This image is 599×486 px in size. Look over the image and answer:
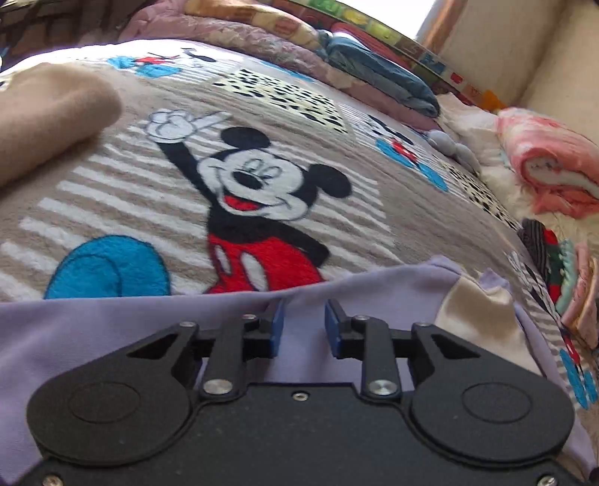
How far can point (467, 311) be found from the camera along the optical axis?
210mm

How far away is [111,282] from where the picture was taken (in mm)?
122

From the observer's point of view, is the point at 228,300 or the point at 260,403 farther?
the point at 228,300

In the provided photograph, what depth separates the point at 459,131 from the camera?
3.365 feet

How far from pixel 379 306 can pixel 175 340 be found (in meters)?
0.135

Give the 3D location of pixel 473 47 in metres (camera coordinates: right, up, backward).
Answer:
(1.034, 1.164, -1.129)

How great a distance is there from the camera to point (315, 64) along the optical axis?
0.885 metres

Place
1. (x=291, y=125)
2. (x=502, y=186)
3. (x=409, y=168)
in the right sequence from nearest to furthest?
(x=291, y=125), (x=409, y=168), (x=502, y=186)

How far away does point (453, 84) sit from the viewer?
4.202 feet

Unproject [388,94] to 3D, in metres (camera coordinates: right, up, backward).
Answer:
(0.351, 0.590, -0.974)

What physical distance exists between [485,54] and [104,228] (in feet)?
6.466

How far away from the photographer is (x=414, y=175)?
1.523 feet

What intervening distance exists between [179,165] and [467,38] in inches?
71.01

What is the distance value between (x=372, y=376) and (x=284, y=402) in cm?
2.3

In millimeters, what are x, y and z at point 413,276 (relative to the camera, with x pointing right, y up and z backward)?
(93, -30, -217)

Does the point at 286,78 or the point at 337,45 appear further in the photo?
the point at 337,45

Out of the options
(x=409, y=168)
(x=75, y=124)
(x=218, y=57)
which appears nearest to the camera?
(x=75, y=124)

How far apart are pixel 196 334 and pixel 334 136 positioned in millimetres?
405

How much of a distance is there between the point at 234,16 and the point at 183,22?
0.664 feet

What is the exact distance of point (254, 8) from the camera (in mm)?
823

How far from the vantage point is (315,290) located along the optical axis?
159mm

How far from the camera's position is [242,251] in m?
0.178

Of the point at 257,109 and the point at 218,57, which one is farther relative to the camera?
the point at 218,57
